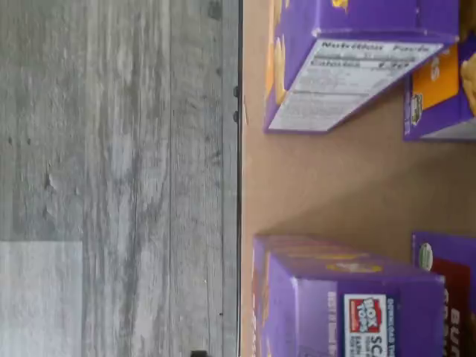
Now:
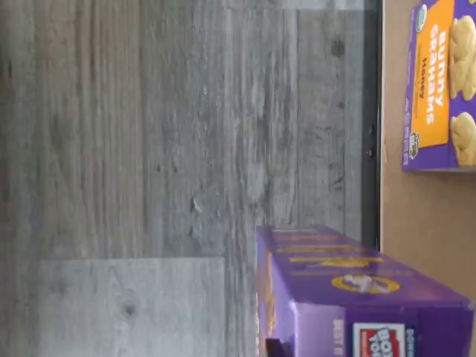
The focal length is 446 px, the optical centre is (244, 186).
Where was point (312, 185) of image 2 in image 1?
[186, 160]
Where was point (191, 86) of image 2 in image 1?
[50, 48]
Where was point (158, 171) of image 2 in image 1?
[10, 143]
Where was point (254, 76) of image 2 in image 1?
[121, 38]
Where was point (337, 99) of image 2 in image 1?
[214, 64]
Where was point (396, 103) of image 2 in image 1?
[257, 57]
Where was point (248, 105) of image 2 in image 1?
[113, 70]
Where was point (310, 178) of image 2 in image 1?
[184, 152]
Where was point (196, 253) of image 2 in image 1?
[50, 236]
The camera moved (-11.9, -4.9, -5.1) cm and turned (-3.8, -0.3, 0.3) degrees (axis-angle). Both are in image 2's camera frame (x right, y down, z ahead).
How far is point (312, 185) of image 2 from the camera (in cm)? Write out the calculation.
Same point in image 1: (186, 160)
Lens distortion: small
Without the rotation = (186, 160) rotated by (3.8, 0.3, -0.3) degrees = (188, 130)
Disparity in x = 188 - 312 = -124 px
Pixels from centre = 188 - 244 = -56 px
Depth = (focal length * move right - pixels from centre * move ahead) / disparity = (446 * (-11.9) - (-56) * (-5.1)) / (-124) = (-5307.4 - 285.6) / (-124) = -5593 / (-124) = 45.1 cm
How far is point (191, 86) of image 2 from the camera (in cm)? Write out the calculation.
Same point in image 1: (50, 48)
Lens distortion: small
Without the rotation = (50, 48) rotated by (3.8, 0.3, -0.3) degrees = (48, 16)
Disparity in x = 48 - 191 = -143 px
Pixels from centre = 48 - 244 = -196 px
Depth = (focal length * move right - pixels from centre * move ahead) / disparity = (446 * (-11.9) - (-196) * (-5.1)) / (-143) = (-5307.4 - 999.6) / (-143) = -6307 / (-143) = 44.1 cm
